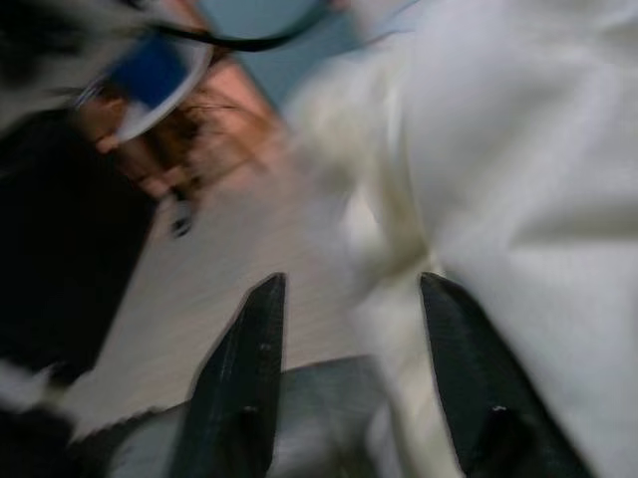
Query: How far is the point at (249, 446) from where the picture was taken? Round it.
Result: Roughly 7 cm
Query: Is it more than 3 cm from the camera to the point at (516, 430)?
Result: Yes
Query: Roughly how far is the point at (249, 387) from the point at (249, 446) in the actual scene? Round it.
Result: Roughly 1 cm
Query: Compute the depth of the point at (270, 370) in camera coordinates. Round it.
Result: Roughly 8 cm
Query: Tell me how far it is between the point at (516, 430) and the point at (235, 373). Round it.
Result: Roughly 5 cm
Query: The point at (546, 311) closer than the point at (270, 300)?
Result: Yes
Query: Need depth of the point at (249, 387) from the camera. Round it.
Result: Roughly 7 cm
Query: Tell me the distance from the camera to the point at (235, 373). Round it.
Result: Roughly 7 cm
